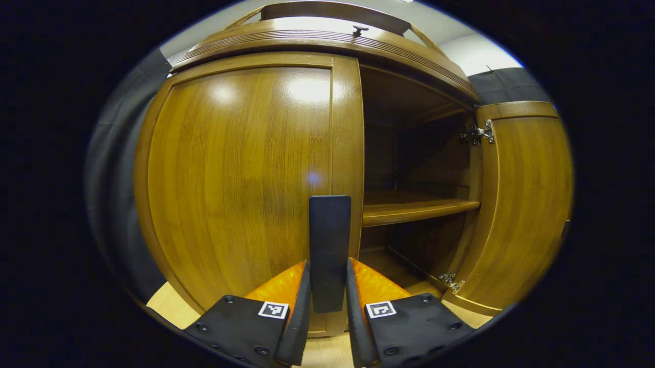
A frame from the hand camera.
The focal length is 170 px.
| point (331, 273) range from camera (cm) | 12 |
| spatial distance point (358, 228) to point (363, 170) (cm) | 6 |
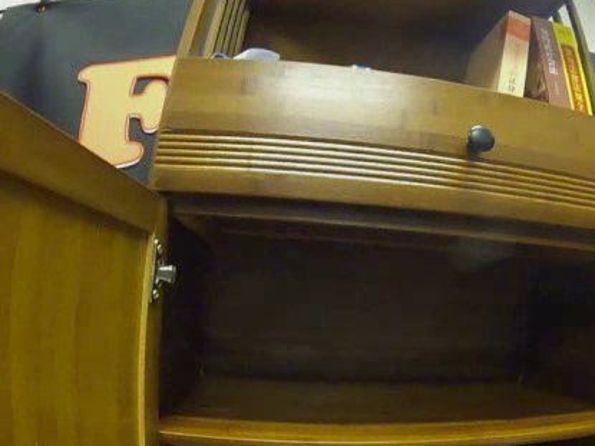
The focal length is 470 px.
| point (148, 250) range from camera (cm) | 34 |
| spatial distance point (545, 39) to point (56, 360) (cm) | 78 |
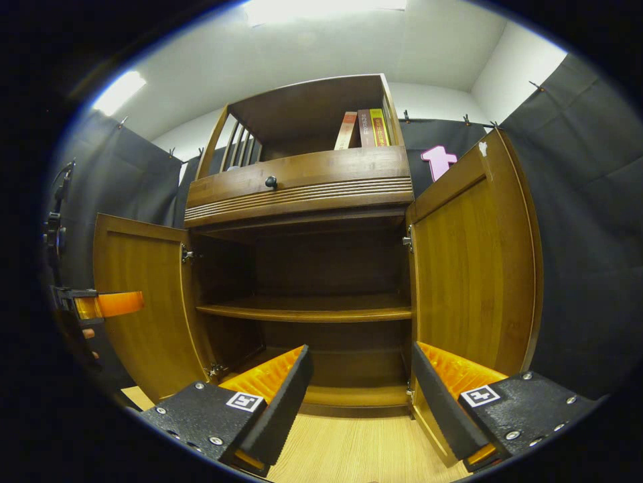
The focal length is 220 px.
| point (444, 234) range from camera (cm) | 23 |
| spatial distance point (444, 234) to point (480, 129) (cm) | 123 |
